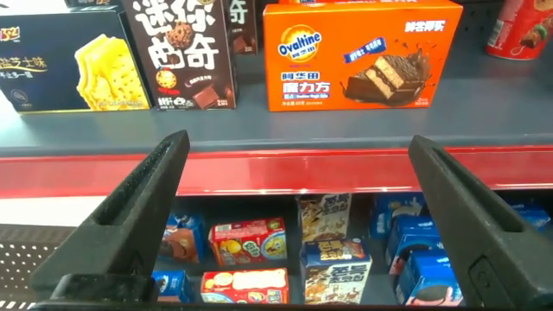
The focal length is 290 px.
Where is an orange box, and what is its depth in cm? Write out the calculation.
Position in the image: (359, 56)
Endpoints: (265, 57), (447, 52)
Size in pixels = sqrt((447 - 265)^2 + (57 - 52)^2) = 182 px
True size: about 17.5 cm
Depth = focal length * true size / size in pixels = 290 * 17.5 / 182 = 27.9 cm
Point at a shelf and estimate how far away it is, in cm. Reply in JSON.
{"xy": [285, 168], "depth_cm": 26.5}
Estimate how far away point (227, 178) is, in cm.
26.8
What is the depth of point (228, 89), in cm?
30.7
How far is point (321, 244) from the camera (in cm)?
48.4
